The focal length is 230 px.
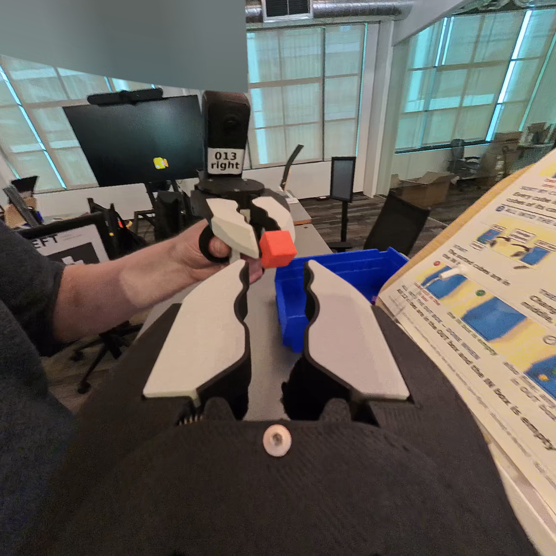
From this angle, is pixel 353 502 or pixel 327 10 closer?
pixel 353 502

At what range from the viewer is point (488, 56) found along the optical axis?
4.07 metres

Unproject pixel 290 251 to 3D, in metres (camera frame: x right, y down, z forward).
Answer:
(0.009, -0.019, 0.164)

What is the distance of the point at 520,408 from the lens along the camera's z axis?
155 millimetres

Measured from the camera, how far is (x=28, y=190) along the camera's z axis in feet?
6.80

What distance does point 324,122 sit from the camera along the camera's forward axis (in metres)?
4.62

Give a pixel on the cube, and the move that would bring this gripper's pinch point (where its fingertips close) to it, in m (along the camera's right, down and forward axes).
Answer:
(276, 248), offset (0.000, -0.012, 0.017)

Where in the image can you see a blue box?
(340, 270)

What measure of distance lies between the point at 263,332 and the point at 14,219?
226.6cm

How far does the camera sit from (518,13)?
379.9 centimetres

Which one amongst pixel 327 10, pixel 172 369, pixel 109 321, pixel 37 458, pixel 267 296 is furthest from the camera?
pixel 327 10

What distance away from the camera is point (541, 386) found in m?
0.15

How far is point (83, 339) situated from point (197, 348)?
7.879ft

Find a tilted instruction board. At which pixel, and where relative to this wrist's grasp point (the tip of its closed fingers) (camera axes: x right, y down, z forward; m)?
(487,301), offset (0.183, 0.028, 0.059)

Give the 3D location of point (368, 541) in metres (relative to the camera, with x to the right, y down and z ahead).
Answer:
(0.015, 0.042, 0.038)

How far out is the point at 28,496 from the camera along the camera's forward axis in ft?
0.66

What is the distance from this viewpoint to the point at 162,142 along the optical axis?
3140 millimetres

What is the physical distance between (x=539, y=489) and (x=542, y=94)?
6898 mm

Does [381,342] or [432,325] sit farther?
[432,325]

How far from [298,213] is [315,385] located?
7.079 feet
